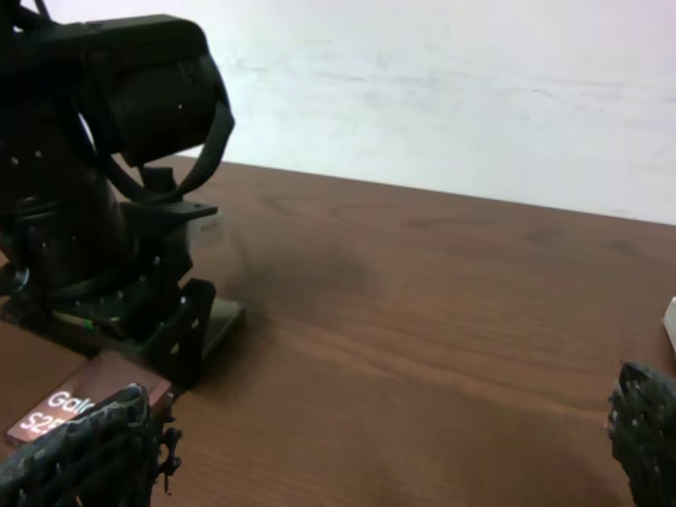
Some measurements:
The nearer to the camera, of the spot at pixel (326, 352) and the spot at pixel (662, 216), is the spot at pixel (326, 352).
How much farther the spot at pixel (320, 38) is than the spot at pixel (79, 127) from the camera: 34 centimeters.
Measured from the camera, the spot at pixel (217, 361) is 35 centimeters away.
